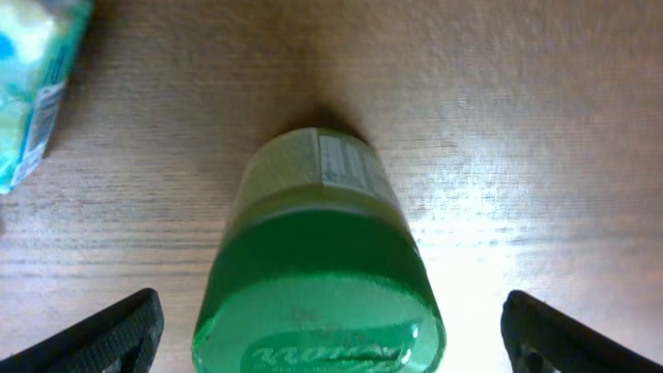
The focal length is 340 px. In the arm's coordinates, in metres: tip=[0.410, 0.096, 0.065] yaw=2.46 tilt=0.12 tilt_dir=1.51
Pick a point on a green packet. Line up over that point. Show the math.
Green packet: at (42, 24)
Where the gripper would land: (327, 308)
Offset right in the picture ≈ -0.080 m
Offset up in the picture ≈ 0.069 m
Picture right, in the arm's axes = (cos(yaw), sin(yaw)) = (cos(2.46), sin(2.46)) = (-0.777, 0.630)
Picture up, in the arm's axes = (-sin(yaw), cos(yaw)) = (-0.630, -0.777)
Move = offset right * picture right + offset up * picture up = -0.080 * (-0.777, 0.630) + 0.069 * (-0.630, -0.777) = (0.019, -0.104) m
Goal = tip + move = (0.410, 0.096) + (0.019, -0.104) = (0.429, -0.008) m
Length of the move = sqrt(0.019^2 + (-0.104)^2) = 0.106 m
Lined up to begin with (within 0.02 m)? 0.106 >= 0.02, so no
